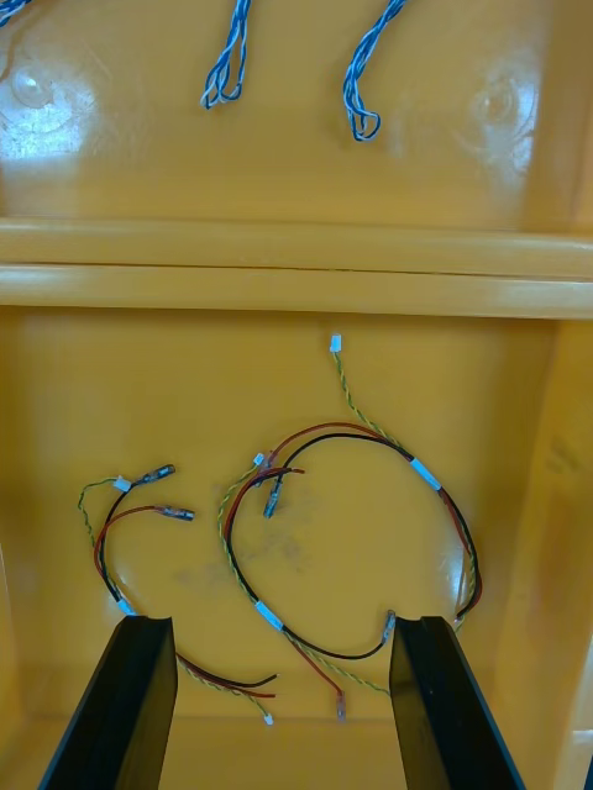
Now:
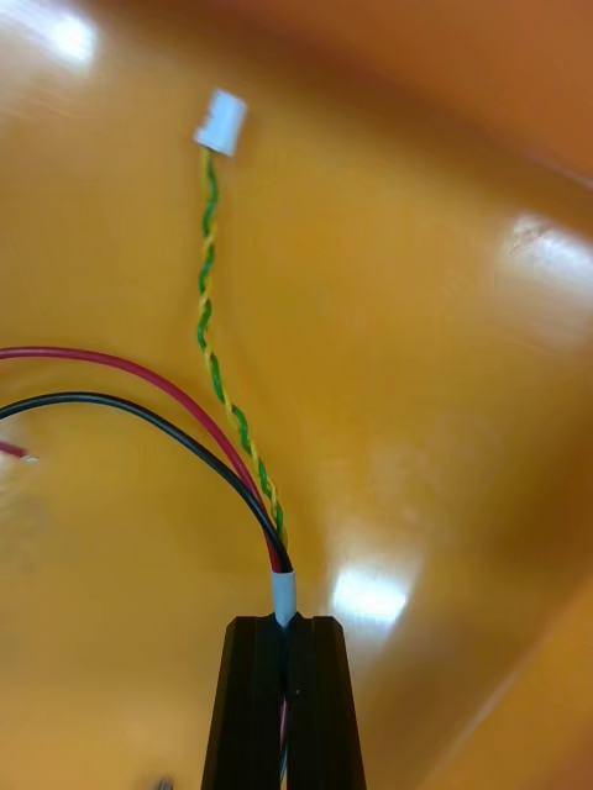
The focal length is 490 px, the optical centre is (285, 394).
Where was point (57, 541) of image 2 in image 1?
[318, 502]
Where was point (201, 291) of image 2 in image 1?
[345, 391]
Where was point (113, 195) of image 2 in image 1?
[308, 374]
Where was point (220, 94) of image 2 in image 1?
[333, 335]
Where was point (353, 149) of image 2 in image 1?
[377, 333]
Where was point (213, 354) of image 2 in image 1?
[357, 410]
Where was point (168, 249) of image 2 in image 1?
[330, 383]
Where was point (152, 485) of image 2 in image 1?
[347, 466]
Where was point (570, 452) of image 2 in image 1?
[495, 397]
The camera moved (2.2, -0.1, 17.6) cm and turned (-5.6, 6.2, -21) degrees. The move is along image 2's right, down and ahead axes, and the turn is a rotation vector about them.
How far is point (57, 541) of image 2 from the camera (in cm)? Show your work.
In image 1: (318, 502)
Lens distortion: small
Without the rotation = (318, 502) rotated by (5.6, -6.2, 21) degrees = (234, 449)
Shift in x = 234 - 57 = 177 px
Pixels from centre = 234 - 285 = -51 px
Depth = (focal length · move right - pixels from centre · move ahead) / shift = (490 · 2.2 - (-51) · 17.6) / 177 = (1078 - (-897.6)) / 177 = 1975.6 / 177 = 11.2 cm
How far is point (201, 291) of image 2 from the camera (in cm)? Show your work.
In image 1: (345, 391)
Lens distortion: small
Without the rotation = (345, 391) rotated by (5.6, -6.2, 21) degrees = (299, 356)
Shift in x = 299 - 201 = 98 px
Pixels from centre = 299 - 285 = 14 px
Depth = (focal length · move right - pixels from centre · move ahead) / shift = (490 · 2.2 - 14 · 17.6) / 98 = (1078 - 246.4) / 98 = 831.6 / 98 = 8.5 cm
